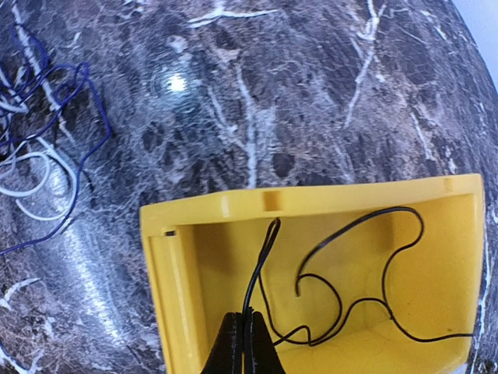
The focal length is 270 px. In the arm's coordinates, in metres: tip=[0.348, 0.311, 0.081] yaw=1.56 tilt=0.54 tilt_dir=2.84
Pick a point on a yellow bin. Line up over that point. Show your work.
Yellow bin: at (203, 241)
Spot straight below the gripper: (225, 279)
Offset right in the picture ~ -0.012 m
Offset up in the picture ~ 0.024 m
Picture right, in the arm's axes = (cos(yaw), sin(yaw)) = (cos(1.56), sin(1.56)) = (0.011, 1.000)
Picture up, in the arm's axes = (-sin(yaw), cos(yaw)) = (-1.000, 0.011)
Move = offset right * picture right + offset up * picture up = -0.012 * (0.011, 1.000) + 0.024 * (-1.000, 0.011) = (-0.024, -0.012) m
Goal = tip + move = (0.348, 0.311) + (-0.024, -0.012) = (0.324, 0.299) m
Length of the move = sqrt((-0.024)**2 + (-0.012)**2) = 0.027 m
Lined up before the move (within 0.02 m)? 0.027 >= 0.02, so no
